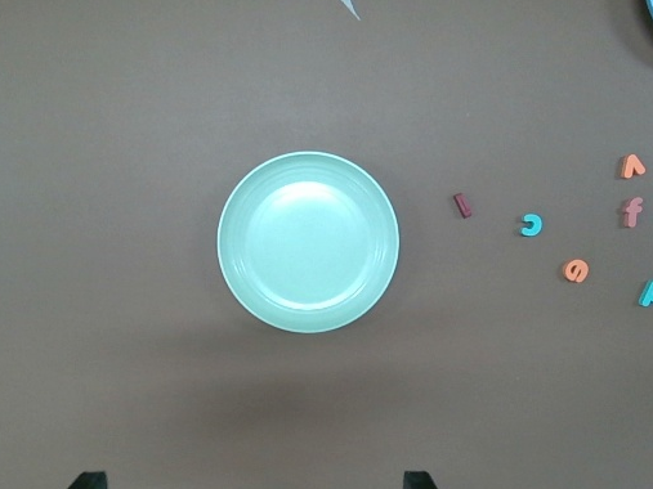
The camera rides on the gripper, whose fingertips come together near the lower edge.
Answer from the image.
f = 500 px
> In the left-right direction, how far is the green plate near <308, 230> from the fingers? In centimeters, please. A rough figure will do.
3 centimeters to the right
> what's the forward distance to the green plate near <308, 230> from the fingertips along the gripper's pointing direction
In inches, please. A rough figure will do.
about 16 inches
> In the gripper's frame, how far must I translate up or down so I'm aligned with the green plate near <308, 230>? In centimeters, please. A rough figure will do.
10 centimeters up
